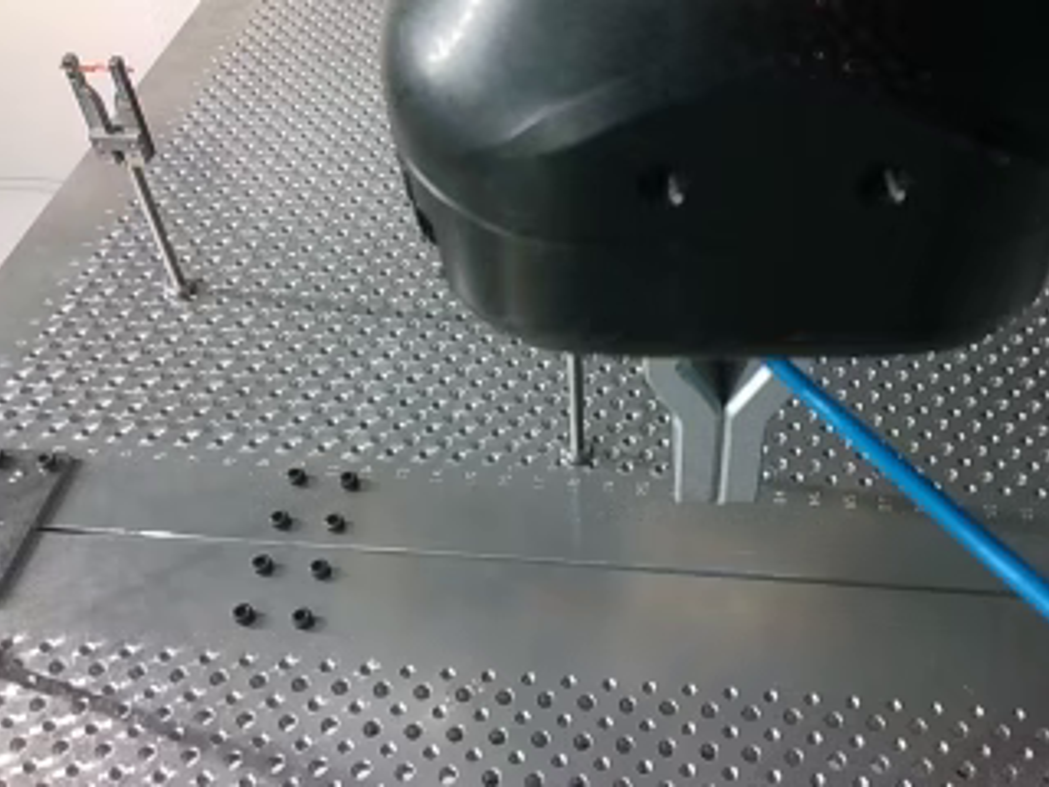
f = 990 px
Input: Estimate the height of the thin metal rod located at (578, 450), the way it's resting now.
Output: approx. 3.8cm
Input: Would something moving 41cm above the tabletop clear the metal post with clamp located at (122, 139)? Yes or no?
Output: yes
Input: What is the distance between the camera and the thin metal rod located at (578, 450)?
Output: approx. 58.5cm
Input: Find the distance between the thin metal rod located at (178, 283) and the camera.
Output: approx. 66.8cm
